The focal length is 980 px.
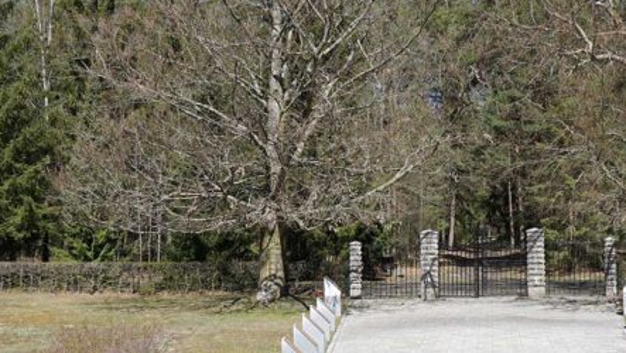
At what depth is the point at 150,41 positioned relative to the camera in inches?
1197

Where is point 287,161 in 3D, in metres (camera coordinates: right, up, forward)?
(-0.61, 0.38, 25.31)

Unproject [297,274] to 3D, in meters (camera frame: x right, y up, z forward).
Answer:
(-0.42, -2.95, 29.93)

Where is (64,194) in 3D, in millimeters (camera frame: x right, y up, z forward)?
(-7000, -488, 29538)

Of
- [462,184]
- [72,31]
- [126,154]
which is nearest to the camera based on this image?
[126,154]

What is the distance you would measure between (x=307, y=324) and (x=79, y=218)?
17.0 m

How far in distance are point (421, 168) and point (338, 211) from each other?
5434 millimetres

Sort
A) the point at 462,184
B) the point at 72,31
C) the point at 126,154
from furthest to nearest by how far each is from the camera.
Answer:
the point at 462,184 > the point at 72,31 > the point at 126,154

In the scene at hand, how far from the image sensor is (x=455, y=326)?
20.3 metres

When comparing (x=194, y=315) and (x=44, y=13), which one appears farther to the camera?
(x=44, y=13)

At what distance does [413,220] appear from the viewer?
45.3 metres

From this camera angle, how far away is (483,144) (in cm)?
4171

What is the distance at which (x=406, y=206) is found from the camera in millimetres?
35268

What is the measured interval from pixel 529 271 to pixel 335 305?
7.59 meters

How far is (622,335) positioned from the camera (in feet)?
59.3

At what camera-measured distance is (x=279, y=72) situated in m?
25.7

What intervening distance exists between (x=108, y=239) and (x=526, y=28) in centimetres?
1853

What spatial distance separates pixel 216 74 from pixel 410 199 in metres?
11.1

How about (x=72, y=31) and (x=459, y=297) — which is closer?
(x=459, y=297)

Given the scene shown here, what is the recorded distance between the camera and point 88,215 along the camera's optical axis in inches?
1205

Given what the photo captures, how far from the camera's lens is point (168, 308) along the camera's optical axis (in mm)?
27093

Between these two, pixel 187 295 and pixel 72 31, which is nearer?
pixel 187 295

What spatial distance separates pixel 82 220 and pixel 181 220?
7060mm
